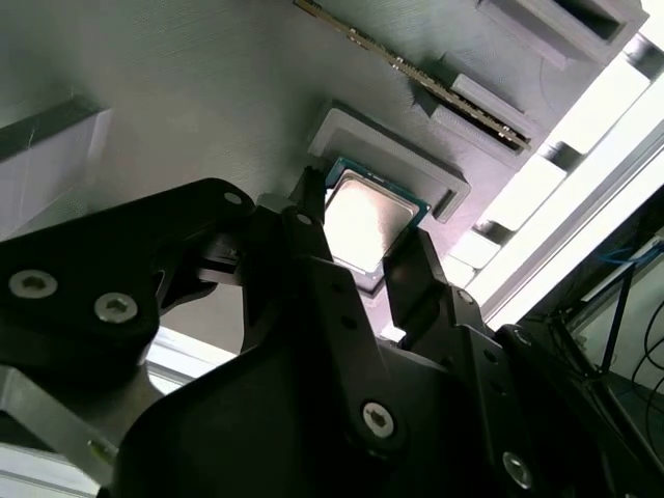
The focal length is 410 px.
Q1. Can you see whether the surface at 606,21 or the surface at 45,349 is farther from the camera? Return JSON.
A1. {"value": "surface at 606,21"}

Q2. Tell me if the surface at 585,219 is beyond 9 centimetres from the camera. Return JSON.
A2. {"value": true}

Q3. Report the depth value at the surface at 43,384. (in centimetres) Return JSON.
A3. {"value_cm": 6.1}

Q4. What is the distance between the surface at 159,102 and the surface at 45,349, measured point to point in centimetres? Return JSON.
A4. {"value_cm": 10.9}

